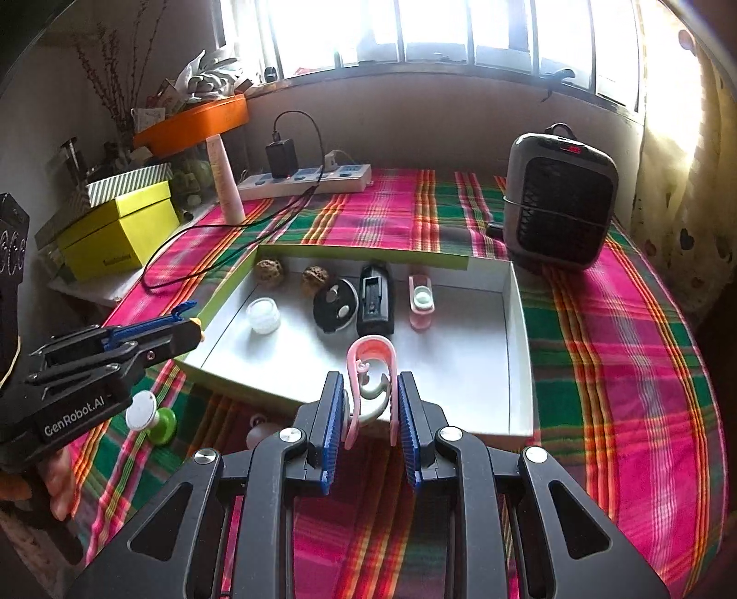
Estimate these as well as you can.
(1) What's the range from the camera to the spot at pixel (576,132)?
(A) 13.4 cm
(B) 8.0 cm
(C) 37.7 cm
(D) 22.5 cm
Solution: (C)
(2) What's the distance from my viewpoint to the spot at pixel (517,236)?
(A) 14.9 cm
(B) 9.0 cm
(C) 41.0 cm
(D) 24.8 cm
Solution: (D)
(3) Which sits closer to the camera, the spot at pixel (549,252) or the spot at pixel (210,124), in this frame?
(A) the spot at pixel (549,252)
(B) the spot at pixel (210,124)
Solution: (A)
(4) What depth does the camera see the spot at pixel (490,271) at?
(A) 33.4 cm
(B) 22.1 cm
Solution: (B)
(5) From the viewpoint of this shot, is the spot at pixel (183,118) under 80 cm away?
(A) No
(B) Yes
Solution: (B)
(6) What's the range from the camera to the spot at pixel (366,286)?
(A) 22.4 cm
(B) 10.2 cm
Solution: (A)
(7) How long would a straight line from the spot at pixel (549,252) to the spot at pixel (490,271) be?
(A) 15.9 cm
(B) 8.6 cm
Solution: (B)
